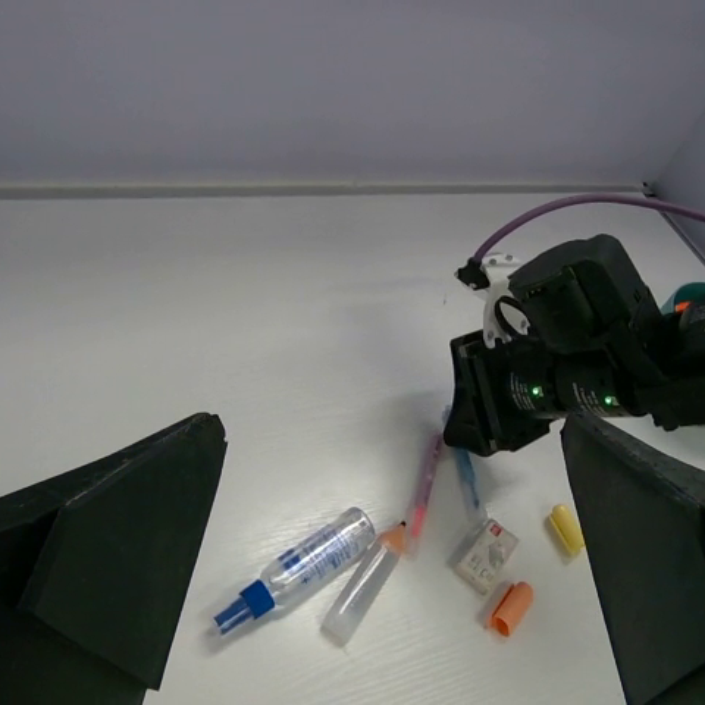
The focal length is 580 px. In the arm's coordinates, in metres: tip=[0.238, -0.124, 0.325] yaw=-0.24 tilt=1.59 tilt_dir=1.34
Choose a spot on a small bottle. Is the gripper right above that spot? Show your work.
Small bottle: at (332, 550)
Spot straight below the gripper: (287, 679)
Gap right in the image ≈ 0.020 m
Gap up in the image ≈ 0.085 m
Image right, in the arm's axes = (cos(yaw), sin(yaw)) = (cos(-0.24), sin(-0.24)) = (0.971, -0.238)
Image up, in the arm's axes = (-sin(yaw), cos(yaw)) = (0.238, 0.971)
Move = gap right · image right + gap up · image up = 0.020 · (0.971, -0.238) + 0.085 · (0.238, 0.971) = (0.040, 0.078) m
New position = tip + move = (0.238, -0.124) + (0.040, 0.078) = (0.278, -0.046) m
Length of the move = √(0.040² + 0.078²) = 0.088 m
Lined up (within 0.02 m)? 0.088 ≥ 0.02, so no
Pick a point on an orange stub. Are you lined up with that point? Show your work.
Orange stub: at (516, 602)
Spot straight below the gripper: (287, 679)
Gap right in the image ≈ 0.165 m
Gap up in the image ≈ 0.058 m
Image right, in the arm's axes = (cos(yaw), sin(yaw)) = (cos(-0.24), sin(-0.24)) = (0.971, -0.238)
Image up, in the arm's axes = (-sin(yaw), cos(yaw)) = (0.238, 0.971)
Move = gap right · image right + gap up · image up = 0.165 · (0.971, -0.238) + 0.058 · (0.238, 0.971) = (0.174, 0.017) m
New position = tip + move = (0.238, -0.124) + (0.174, 0.017) = (0.412, -0.107) m
Length of the move = √(0.174² + 0.017²) = 0.175 m
Lined up (within 0.02 m)? 0.175 ≥ 0.02, so no
